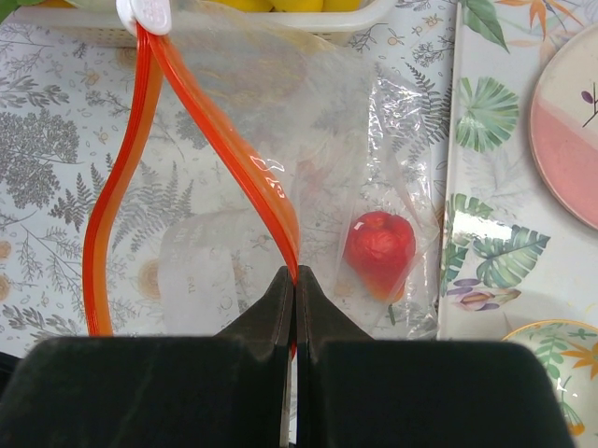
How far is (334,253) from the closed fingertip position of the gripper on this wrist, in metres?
0.203

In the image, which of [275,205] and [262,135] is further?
[262,135]

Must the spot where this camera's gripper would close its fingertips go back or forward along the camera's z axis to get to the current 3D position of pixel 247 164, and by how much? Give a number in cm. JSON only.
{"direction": "back", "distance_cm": 3.0}

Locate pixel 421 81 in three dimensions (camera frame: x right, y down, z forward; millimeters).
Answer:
(118, -141, 352)

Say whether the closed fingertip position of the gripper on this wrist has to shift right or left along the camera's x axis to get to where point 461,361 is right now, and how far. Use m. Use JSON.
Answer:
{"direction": "right", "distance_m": 0.016}

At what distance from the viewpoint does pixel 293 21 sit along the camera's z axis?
0.850 feet

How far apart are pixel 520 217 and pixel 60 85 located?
1.577 ft

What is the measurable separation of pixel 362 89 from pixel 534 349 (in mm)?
282

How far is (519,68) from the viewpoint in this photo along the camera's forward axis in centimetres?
33.8

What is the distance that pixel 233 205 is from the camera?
36.1cm

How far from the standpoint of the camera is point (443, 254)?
0.330 metres

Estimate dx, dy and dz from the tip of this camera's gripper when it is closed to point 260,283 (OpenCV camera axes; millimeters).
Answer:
(-34, 31, 186)

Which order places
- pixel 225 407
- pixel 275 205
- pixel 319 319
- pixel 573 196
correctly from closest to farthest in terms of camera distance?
pixel 225 407 < pixel 319 319 < pixel 275 205 < pixel 573 196

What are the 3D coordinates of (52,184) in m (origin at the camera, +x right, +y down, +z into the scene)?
(-0.259, -0.046, 0.381)

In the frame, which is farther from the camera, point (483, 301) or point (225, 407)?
point (483, 301)

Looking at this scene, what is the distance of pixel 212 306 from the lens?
34.2 cm

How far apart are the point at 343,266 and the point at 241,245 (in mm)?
97

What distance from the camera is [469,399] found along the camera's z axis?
3.1 centimetres

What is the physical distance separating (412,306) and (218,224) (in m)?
0.198

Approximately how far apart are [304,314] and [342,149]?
28.1 centimetres

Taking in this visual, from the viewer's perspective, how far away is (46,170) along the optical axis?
38.3 centimetres

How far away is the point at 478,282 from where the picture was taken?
1.078ft

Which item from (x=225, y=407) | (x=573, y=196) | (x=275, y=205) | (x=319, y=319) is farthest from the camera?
(x=573, y=196)

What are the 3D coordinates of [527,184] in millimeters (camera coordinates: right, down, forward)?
(206, -40, 329)

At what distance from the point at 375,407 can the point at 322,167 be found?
1.095 ft

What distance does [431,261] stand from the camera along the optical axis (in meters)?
0.340

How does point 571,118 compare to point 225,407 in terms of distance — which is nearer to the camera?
point 225,407
